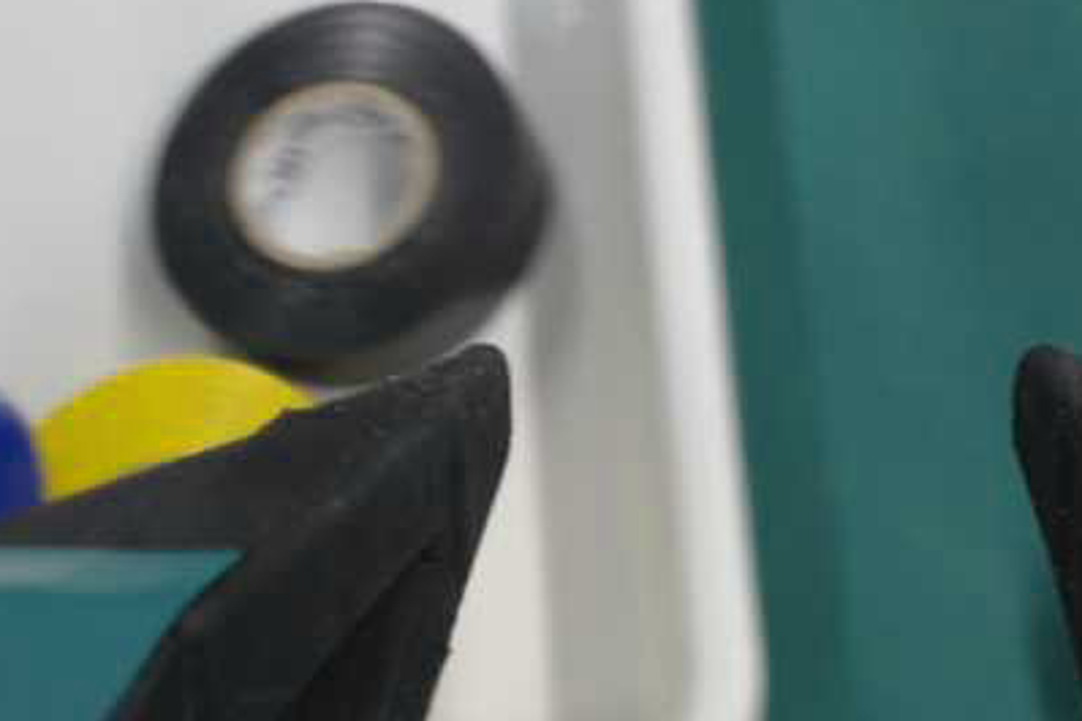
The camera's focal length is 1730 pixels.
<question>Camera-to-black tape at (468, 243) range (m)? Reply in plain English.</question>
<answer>0.306m from the camera.</answer>
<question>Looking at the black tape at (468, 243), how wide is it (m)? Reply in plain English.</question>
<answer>Approximately 0.070m.</answer>
